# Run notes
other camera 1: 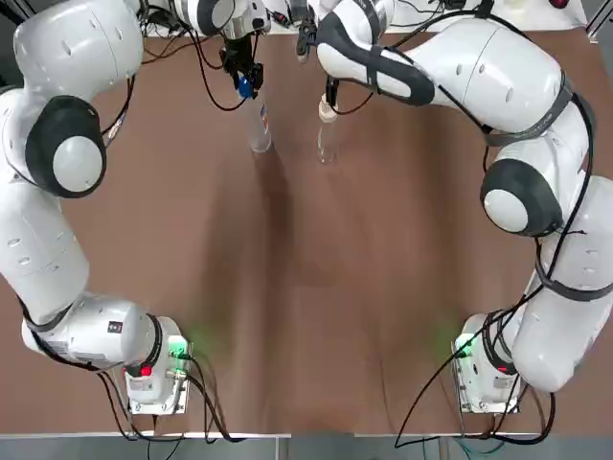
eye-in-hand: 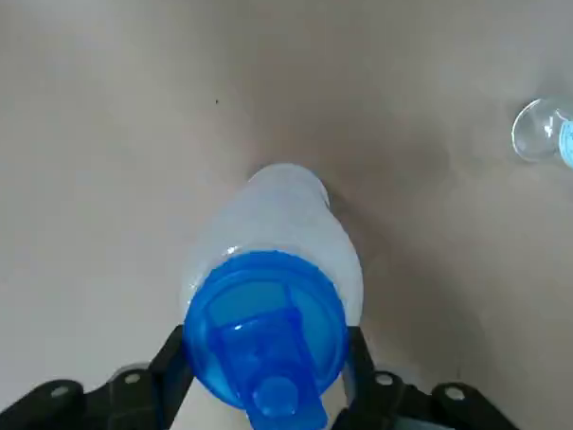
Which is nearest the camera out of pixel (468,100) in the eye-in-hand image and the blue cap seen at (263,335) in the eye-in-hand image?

blue cap seen at (263,335) in the eye-in-hand image

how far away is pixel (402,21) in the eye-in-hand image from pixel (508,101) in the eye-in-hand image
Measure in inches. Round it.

5

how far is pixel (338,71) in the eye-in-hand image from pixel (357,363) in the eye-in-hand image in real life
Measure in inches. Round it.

11

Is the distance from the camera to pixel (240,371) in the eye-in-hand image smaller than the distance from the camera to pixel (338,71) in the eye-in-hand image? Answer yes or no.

yes

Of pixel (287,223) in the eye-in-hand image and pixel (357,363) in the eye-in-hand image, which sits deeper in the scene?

pixel (287,223) in the eye-in-hand image

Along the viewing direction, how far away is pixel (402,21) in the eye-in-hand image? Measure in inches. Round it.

13

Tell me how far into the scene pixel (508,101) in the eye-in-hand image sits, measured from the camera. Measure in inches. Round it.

14

